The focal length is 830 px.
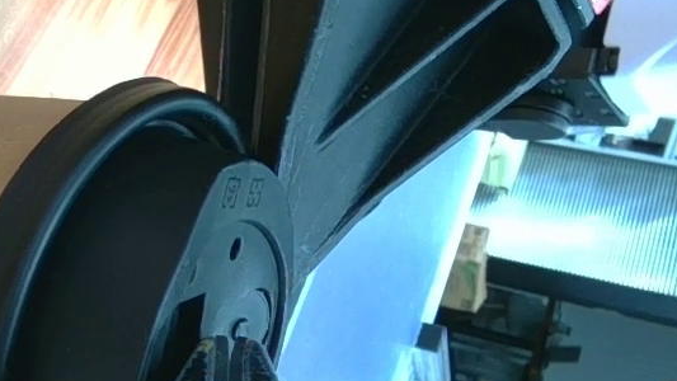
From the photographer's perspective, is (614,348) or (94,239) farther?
(614,348)

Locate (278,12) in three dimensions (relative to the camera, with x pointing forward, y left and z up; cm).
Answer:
(14.6, 1.1, 3.1)

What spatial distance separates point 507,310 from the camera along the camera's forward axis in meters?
4.715

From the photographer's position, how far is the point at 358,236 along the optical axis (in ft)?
1.935

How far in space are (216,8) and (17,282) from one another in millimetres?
74

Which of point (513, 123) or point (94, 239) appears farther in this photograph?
point (513, 123)

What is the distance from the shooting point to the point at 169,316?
0.116m

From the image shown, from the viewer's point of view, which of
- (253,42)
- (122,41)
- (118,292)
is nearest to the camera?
(118,292)

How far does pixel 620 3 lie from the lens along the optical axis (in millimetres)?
412

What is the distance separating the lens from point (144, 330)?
110 millimetres

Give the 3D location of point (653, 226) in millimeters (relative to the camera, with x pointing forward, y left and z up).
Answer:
(4585, -1636, -202)

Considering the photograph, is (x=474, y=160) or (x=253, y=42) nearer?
(x=253, y=42)

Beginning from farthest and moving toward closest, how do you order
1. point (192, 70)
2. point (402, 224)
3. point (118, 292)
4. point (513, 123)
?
point (402, 224)
point (513, 123)
point (192, 70)
point (118, 292)

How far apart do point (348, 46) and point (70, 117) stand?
55mm

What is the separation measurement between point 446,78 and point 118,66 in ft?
0.452

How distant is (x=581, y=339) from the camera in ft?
15.047

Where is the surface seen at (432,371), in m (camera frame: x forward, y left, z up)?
(0.923, -0.101, -0.201)

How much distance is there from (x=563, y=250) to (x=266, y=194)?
4.628 m

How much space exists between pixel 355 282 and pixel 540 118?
22.8 centimetres

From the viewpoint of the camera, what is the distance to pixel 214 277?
0.128 metres

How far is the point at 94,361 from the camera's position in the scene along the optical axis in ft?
0.360

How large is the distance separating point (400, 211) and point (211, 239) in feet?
1.876

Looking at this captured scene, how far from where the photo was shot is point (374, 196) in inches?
7.12
